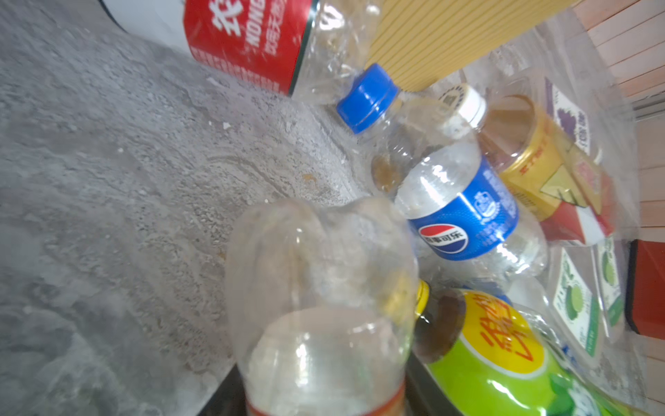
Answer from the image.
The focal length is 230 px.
Depth reading at the point at 599,203 (cm)?
18.0 cm
From where this photo was taken, how far away is the point at 536,363 (cm)?
11.6 cm
distance from camera to the point at 141,328 (cm)?
10.1 cm
How far from the camera would you say the point at 87,366 is (cm)?
9.2 cm
I want to know how far the point at 168,55 is from the camera. [cm]
11.3 cm
I wonder if the point at 159,216 is further away from the camera than the point at 398,335. Return a boolean.
True
Length of the straight line joining the point at 168,55 and the point at 87,366 (cm)?
13.1 cm
